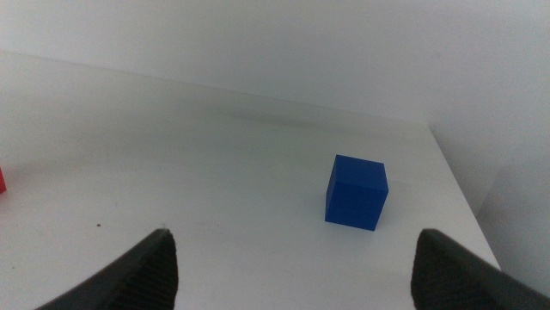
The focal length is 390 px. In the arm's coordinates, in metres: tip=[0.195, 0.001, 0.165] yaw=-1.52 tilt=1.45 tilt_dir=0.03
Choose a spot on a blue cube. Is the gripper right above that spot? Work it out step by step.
Blue cube: pixel (356, 191)
Going straight down, the gripper lands: below the picture
Error right in the picture ≈ 0.083 m
Error up in the picture ≈ 0.215 m
Picture right, in the arm's axes = (cos(yaw), sin(yaw)) = (cos(-1.52), sin(-1.52)) = (0.051, -0.999)
Picture up, in the arm's axes = (-sin(yaw), cos(yaw)) = (0.999, 0.051)
Move = error right × picture right + error up × picture up = 0.083 × (0.051, -0.999) + 0.215 × (0.999, 0.051) = (0.219, -0.072) m
Goal = tip + move = (0.195, 0.001) + (0.219, -0.072) = (0.414, -0.071) m
Distance to move = √(0.219² + (-0.072)²) = 0.231 m
Lined up (within 0.02 m)? 0.231 ≥ 0.02, so no
